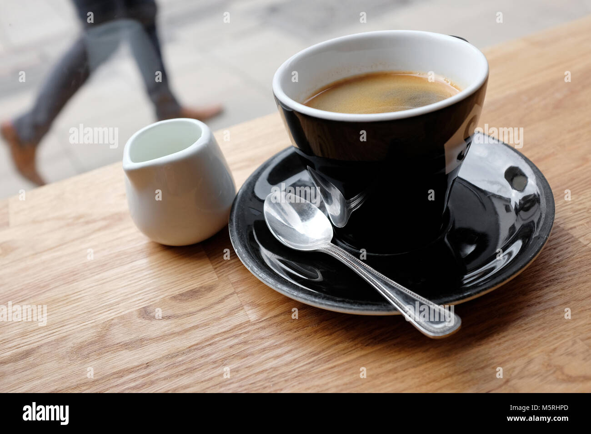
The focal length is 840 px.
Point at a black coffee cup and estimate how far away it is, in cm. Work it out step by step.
Location: (386, 140)
Edges: (370, 32), (402, 250)
Size in pixels = sqrt((402 - 370)^2 + (250 - 32)^2) = 220 px
Physical size: about 9.6 cm
Distance = focal length * physical size / size in pixels = 840 * 9.6 / 220 = 36.7 cm
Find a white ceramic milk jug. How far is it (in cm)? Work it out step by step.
Location: (177, 182)
Edges: (162, 120), (192, 242)
Size in pixels = sqrt((192 - 162)^2 + (242 - 120)^2) = 126 px
Physical size: about 6.0 cm
Distance = focal length * physical size / size in pixels = 840 * 6.0 / 126 = 40.0 cm
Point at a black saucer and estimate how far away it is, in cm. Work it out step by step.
Location: (435, 270)
Edges: (238, 256), (553, 220)
Size in pixels = sqrt((553 - 238)^2 + (256 - 220)^2) = 317 px
Physical size: about 14.2 cm
Distance = focal length * physical size / size in pixels = 840 * 14.2 / 317 = 37.6 cm
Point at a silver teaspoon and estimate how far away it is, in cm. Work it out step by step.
Location: (318, 238)
Edges: (265, 199), (451, 333)
Size in pixels = sqrt((451 - 265)^2 + (333 - 199)^2) = 229 px
Physical size: about 10.5 cm
Distance = focal length * physical size / size in pixels = 840 * 10.5 / 229 = 38.5 cm
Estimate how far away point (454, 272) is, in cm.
35.8
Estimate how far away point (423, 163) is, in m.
0.35
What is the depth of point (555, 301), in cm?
35.2
